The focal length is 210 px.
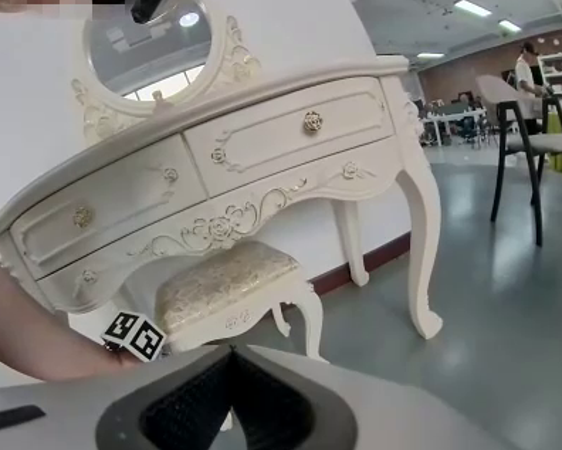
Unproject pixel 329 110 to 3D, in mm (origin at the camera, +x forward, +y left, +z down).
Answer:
(352, -88, -193)

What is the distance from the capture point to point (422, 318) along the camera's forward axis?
61.5cm

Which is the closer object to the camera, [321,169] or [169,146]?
[169,146]

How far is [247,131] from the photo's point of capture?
325mm

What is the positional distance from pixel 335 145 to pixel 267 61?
55.3 cm

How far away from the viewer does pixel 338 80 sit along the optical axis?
1.126ft

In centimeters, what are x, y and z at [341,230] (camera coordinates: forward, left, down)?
(97.7, -27.1, 2.3)

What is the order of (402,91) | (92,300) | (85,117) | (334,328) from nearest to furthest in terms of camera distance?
(92,300) < (402,91) < (85,117) < (334,328)

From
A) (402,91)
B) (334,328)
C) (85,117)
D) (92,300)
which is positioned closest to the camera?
(92,300)

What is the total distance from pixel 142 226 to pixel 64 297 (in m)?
0.216

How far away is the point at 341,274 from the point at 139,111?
103.9cm

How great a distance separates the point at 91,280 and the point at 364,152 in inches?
21.00

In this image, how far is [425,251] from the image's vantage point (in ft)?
1.694

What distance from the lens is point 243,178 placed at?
1.110 ft

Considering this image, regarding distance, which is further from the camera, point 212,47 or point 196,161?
point 212,47

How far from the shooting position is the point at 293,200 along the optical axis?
367mm

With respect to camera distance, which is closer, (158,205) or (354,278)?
(158,205)

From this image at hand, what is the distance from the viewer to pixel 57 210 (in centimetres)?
22.8

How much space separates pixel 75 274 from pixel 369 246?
1094 mm

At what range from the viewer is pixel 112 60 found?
503 mm

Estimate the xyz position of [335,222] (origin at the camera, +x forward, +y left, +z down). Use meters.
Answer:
(0.961, -0.240, -0.014)

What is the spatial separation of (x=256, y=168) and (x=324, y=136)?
0.419 ft

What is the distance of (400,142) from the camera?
0.412 metres
